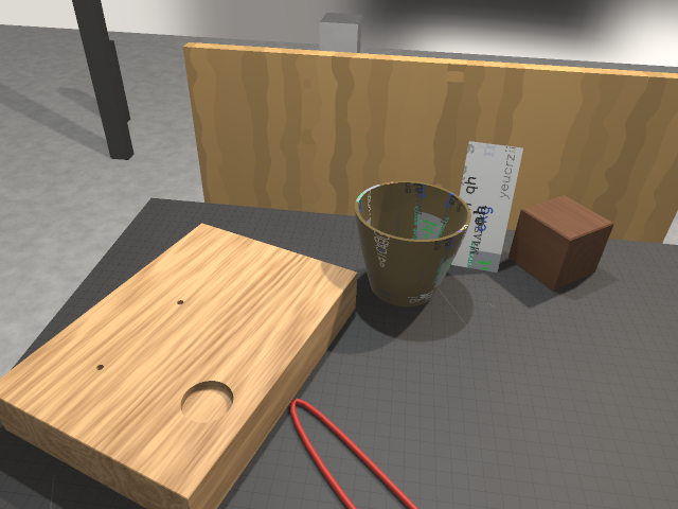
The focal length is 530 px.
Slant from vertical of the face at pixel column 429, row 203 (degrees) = 10 deg
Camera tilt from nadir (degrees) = 54 deg
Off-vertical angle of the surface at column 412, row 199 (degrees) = 10 deg
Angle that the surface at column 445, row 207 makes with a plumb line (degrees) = 10 deg
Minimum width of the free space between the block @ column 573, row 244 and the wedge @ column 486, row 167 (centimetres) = 0.9 centimeters
